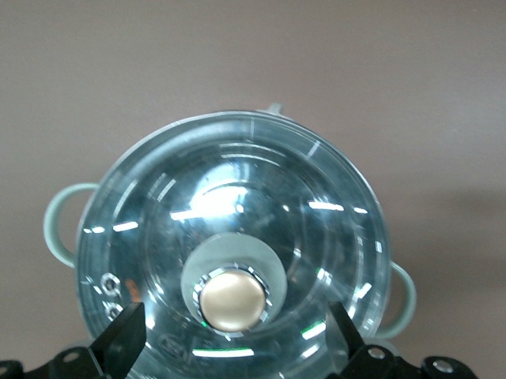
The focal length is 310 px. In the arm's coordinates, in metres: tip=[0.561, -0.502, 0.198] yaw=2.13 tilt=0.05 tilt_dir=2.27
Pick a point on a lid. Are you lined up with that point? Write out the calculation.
Lid: pixel (234, 254)
Where the gripper would land: (236, 295)
Offset right in the image ≈ -0.001 m
Offset up in the image ≈ 0.019 m
Image right, in the arm's axes = (cos(yaw), sin(yaw)) = (cos(2.13), sin(2.13)) = (-0.531, 0.848)
Image up, in the arm's axes = (-sin(yaw), cos(yaw)) = (-0.848, -0.531)
Move = offset right × image right + offset up × image up = -0.001 × (-0.531, 0.848) + 0.019 × (-0.848, -0.531) = (-0.016, -0.011) m
Target = tip + move = (0.561, -0.502) + (-0.016, -0.011) = (0.545, -0.513) m
Length of the move = √((-0.016)² + (-0.011)²) = 0.019 m
Lined up (within 0.02 m)? 0.019 < 0.02, so yes
